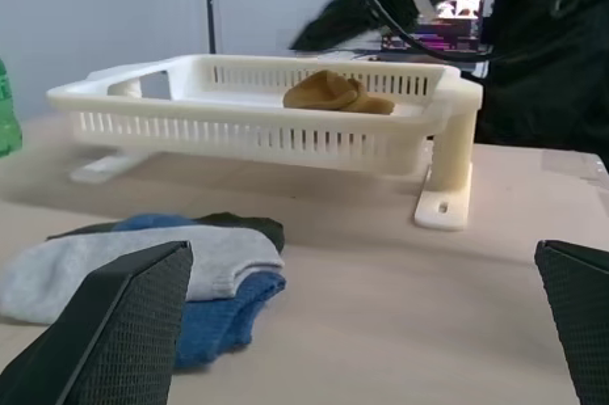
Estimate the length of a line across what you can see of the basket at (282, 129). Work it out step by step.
Real size ≈ 37.5 cm
Edge pixels: (53, 104), (471, 150)
Size in pixels = √((471 - 53)² + (150 - 104)²) = 421 px
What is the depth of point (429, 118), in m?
0.38
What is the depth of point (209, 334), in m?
0.29
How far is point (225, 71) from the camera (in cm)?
65.5
